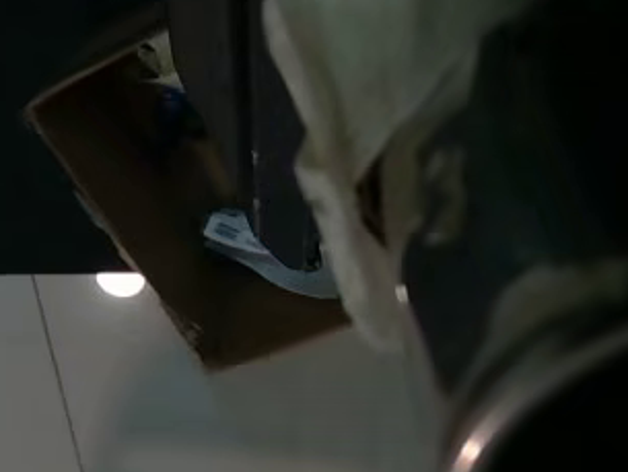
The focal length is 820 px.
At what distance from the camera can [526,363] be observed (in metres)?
0.117

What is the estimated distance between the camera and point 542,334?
4.60 inches

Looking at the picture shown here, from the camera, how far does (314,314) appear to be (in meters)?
0.662

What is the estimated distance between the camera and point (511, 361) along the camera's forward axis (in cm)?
11.8
